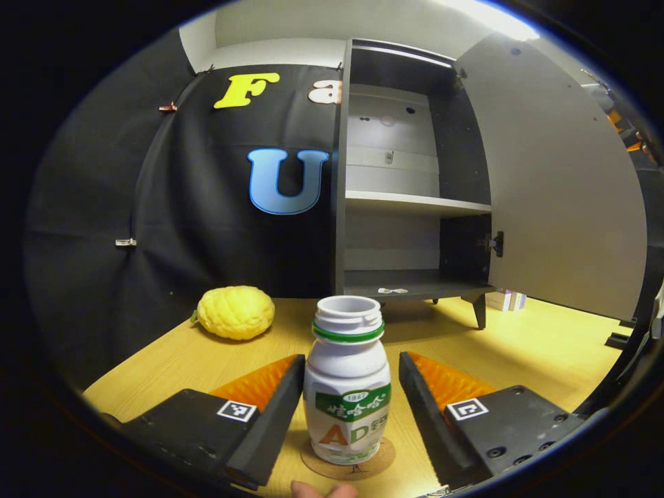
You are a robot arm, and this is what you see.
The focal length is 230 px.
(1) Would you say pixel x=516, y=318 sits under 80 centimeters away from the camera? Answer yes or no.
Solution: Yes
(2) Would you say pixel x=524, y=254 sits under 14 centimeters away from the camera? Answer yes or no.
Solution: No
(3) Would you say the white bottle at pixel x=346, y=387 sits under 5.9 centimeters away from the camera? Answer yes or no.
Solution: No
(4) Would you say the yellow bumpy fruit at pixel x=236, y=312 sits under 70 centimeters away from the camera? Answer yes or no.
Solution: Yes
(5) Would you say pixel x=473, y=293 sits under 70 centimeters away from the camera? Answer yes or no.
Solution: Yes
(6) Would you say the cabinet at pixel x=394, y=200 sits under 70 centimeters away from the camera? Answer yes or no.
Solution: Yes
